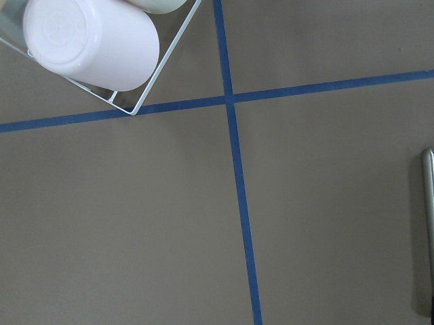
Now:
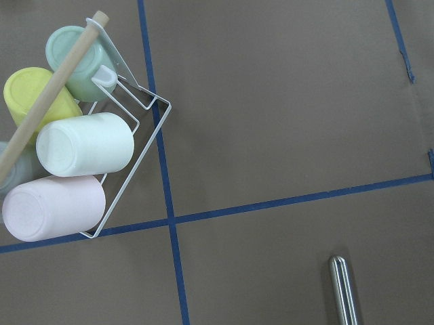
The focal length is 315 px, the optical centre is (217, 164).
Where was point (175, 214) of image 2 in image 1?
[234, 92]
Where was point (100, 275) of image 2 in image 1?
[141, 161]
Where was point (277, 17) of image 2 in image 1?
out of view
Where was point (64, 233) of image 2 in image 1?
[111, 75]
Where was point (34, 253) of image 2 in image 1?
[57, 132]
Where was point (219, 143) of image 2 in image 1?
[293, 0]
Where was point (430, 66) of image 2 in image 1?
out of view
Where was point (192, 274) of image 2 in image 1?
[253, 164]
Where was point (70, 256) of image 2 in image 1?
[103, 137]
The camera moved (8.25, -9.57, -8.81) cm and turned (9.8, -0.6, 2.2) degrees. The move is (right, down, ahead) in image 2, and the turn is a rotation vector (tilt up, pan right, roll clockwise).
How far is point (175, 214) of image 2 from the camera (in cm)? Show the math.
Match in image 1: (234, 92)
Lens distortion: small
With the camera's turn undone = (234, 92) rotated by (-9.8, 0.6, -2.2) degrees = (235, 146)
Parallax in y = 146 - 214 = -68 px
Pixels from centre = 146 - 164 = -18 px
Depth = (focal length * move down - pixels from centre * move ahead) / parallax = (315 * (-9.57) - (-18) * (-8.81)) / (-68) = (-3014.55 - 158.58) / (-68) = -3173.13 / (-68) = 46.7 cm
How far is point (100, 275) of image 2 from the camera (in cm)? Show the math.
Match in image 1: (141, 161)
Lens distortion: small
With the camera's turn undone = (141, 161) rotated by (-9.8, 0.6, -2.2) degrees = (144, 218)
Parallax in y = 218 - 275 = -57 px
Pixels from centre = 218 - 164 = 54 px
Depth = (focal length * move down - pixels from centre * move ahead) / parallax = (315 * (-9.57) - 54 * (-8.81)) / (-57) = (-3014.55 - (-475.74)) / (-57) = -2538.81 / (-57) = 44.5 cm
